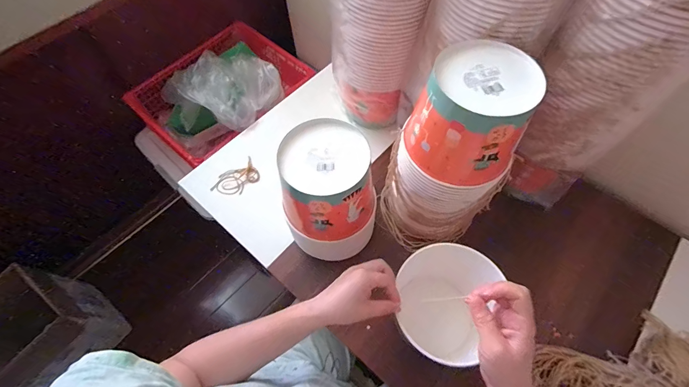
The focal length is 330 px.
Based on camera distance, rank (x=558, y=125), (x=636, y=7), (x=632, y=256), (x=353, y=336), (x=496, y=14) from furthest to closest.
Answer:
(x=632, y=256) → (x=353, y=336) → (x=558, y=125) → (x=496, y=14) → (x=636, y=7)

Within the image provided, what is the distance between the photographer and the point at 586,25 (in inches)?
15.18

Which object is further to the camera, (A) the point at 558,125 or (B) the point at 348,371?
(B) the point at 348,371

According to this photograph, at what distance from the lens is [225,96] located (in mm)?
757

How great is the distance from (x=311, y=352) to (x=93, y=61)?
0.870 meters

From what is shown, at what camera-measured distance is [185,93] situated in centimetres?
71.7

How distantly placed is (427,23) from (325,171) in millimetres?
280

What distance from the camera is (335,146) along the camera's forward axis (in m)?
0.478

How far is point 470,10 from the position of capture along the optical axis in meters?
0.424

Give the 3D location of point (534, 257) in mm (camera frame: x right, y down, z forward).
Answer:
(371, 124, 642)

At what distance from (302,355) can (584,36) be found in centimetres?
64.1

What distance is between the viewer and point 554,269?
24.32 inches

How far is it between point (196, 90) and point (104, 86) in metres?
0.392

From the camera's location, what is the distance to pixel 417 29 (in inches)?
21.24

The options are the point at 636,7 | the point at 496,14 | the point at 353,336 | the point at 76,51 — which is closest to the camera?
the point at 636,7

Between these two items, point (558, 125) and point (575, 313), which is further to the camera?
point (575, 313)

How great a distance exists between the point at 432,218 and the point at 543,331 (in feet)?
0.895

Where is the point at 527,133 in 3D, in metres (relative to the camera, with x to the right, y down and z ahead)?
(0.301, -0.099, 0.545)

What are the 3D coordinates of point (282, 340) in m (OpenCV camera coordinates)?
(-0.078, 0.187, 0.419)

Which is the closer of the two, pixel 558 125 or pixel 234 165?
pixel 558 125

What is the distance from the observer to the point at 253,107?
786 mm

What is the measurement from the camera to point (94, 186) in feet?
2.773

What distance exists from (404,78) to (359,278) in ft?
1.267
